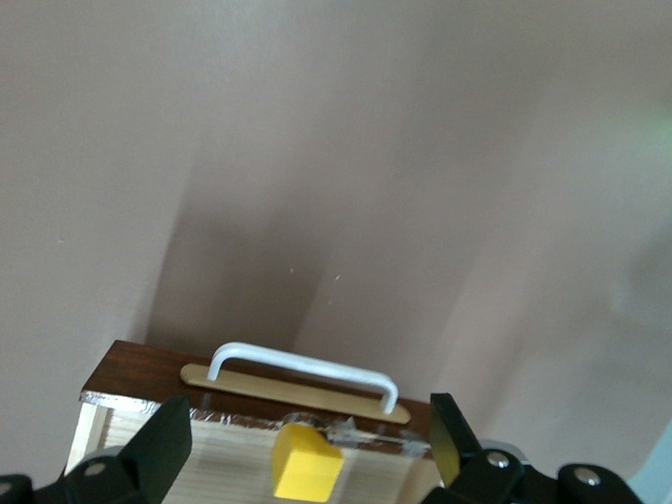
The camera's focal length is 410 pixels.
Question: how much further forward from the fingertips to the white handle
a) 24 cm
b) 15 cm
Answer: b

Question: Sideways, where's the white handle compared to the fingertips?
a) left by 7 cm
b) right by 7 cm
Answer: a

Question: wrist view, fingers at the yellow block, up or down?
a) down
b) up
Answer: a

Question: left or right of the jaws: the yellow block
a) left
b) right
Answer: a

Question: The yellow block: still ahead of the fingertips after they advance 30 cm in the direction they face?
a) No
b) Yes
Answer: a

